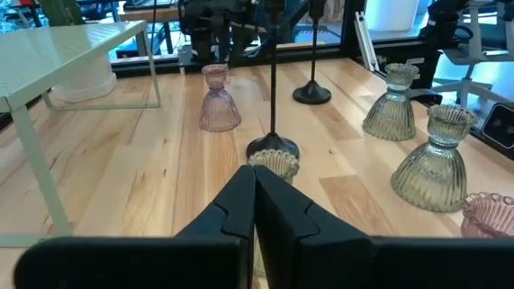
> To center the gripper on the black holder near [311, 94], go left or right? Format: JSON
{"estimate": "right"}
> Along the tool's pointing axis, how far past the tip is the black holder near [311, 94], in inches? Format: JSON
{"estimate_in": 16.7}
